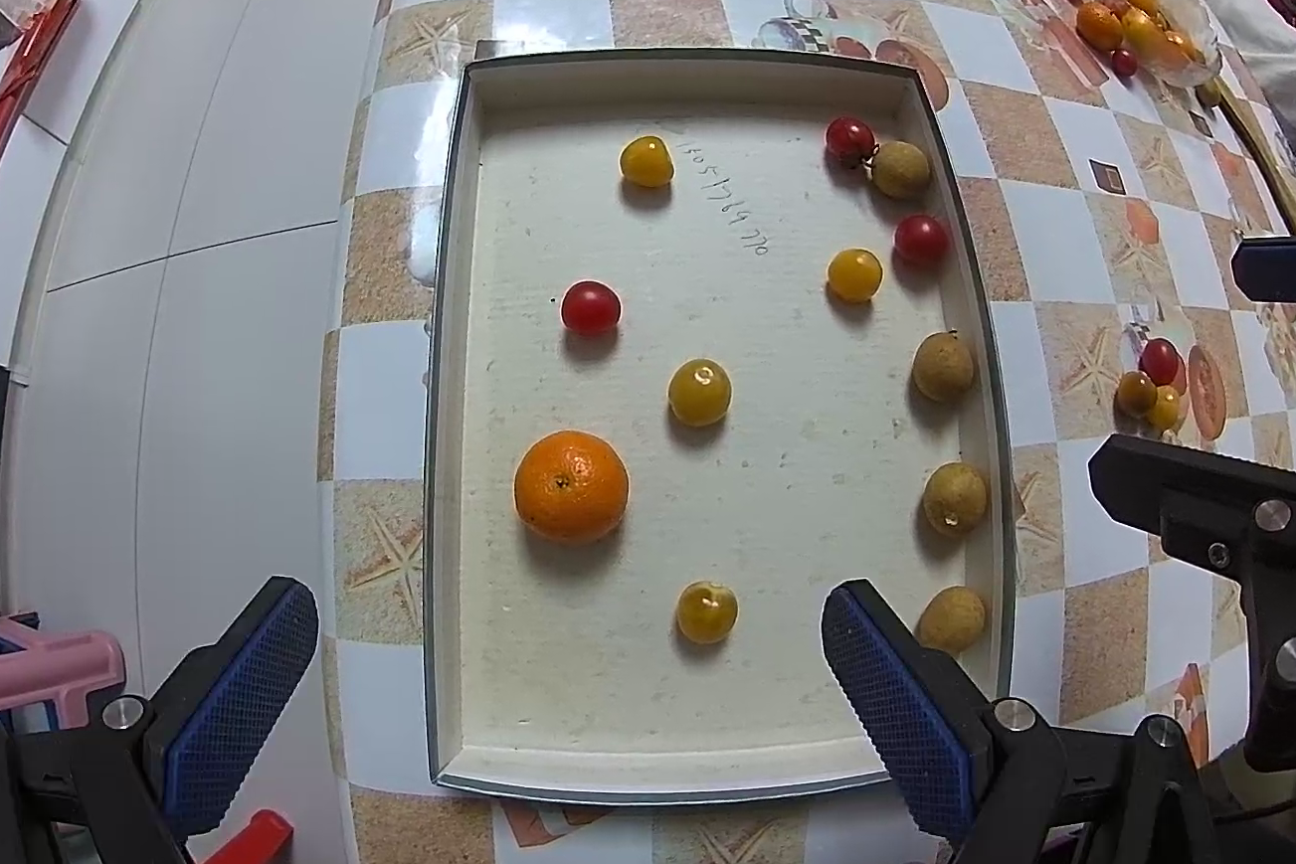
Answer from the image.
Is it untrue that the orange at <570, 487> is not right of the tan-brown round fruit at <957, 491>?
No
To make the tan-brown round fruit at <957, 491> bump the orange at <570, 487> by a sideways shove, should the shove go rightward or leftward, as the camera sees it?
Leftward
